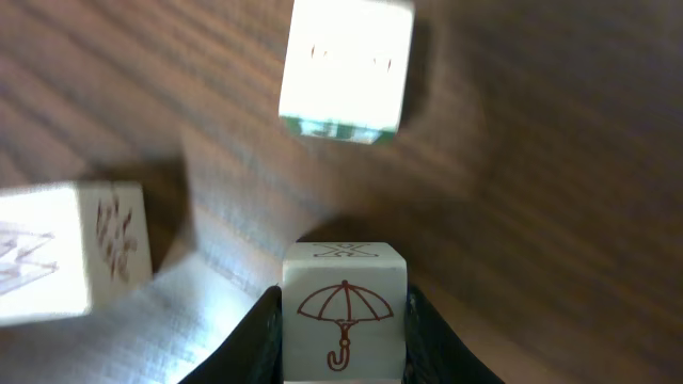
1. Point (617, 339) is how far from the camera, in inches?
5
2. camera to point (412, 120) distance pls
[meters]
0.11
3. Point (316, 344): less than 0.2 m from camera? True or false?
true
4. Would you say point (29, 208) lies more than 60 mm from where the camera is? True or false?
true
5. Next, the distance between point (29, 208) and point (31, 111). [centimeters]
5
